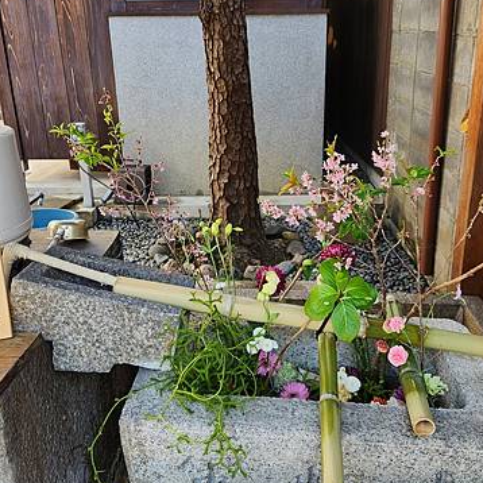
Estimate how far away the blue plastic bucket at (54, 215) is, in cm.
322.9
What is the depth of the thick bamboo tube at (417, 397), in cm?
155.0
